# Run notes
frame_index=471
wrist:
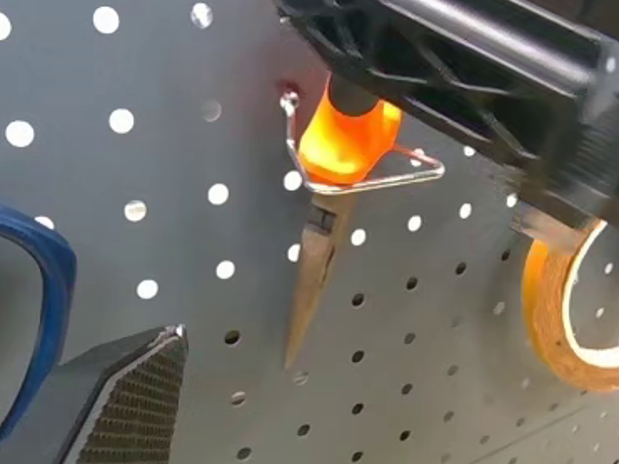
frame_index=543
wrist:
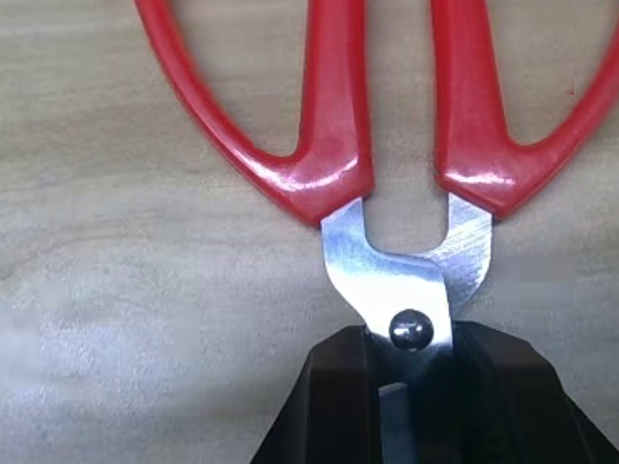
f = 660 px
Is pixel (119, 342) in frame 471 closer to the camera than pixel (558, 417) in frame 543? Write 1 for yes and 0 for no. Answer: 0
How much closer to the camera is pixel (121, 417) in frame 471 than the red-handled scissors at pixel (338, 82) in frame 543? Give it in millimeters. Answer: 26
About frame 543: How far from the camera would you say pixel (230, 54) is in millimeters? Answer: 113
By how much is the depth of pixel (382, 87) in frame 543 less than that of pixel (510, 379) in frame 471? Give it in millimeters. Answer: 181
